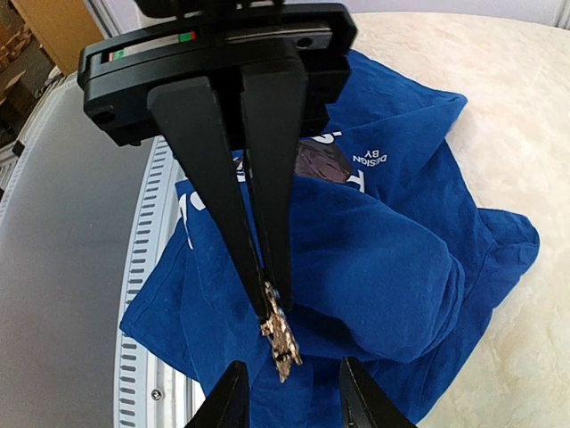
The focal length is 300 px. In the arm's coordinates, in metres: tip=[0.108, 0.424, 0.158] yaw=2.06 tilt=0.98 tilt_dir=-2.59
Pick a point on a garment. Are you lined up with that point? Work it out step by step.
Garment: pixel (404, 269)
Where the gripper would land if lowered vertically: (291, 371)
Error right in the picture ≈ 0.052 m
Error up in the picture ≈ 0.043 m
Picture right, in the arm's axes = (cos(yaw), sin(yaw)) = (cos(2.06), sin(2.06)) = (-0.470, 0.883)
Picture up, in the arm's axes = (-sin(yaw), cos(yaw)) = (-0.883, -0.470)
Move = error right * picture right + error up * picture up = 0.052 * (-0.470, 0.883) + 0.043 * (-0.883, -0.470) = (-0.062, 0.026) m
New position = tip + move = (0.108, 0.424) + (-0.062, 0.026) = (0.046, 0.450) m
Length of the move = sqrt((-0.062)^2 + 0.026^2) = 0.067 m
Lined up (within 0.02 m)? 0.067 >= 0.02, so no
